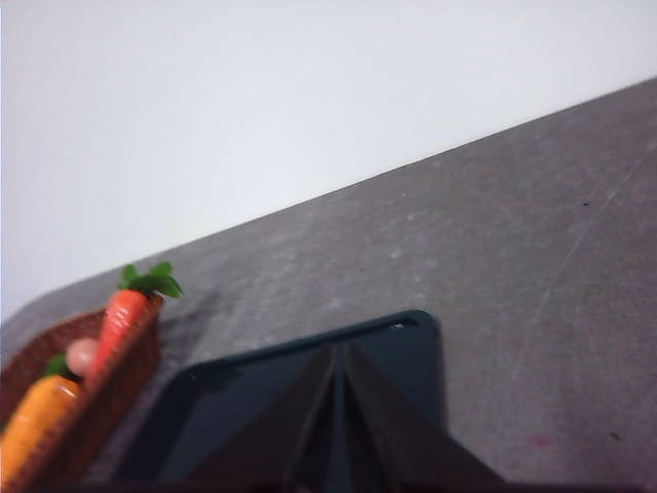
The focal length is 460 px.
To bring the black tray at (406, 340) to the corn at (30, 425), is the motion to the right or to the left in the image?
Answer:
Left
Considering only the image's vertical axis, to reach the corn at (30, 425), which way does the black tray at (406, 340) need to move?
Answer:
Down
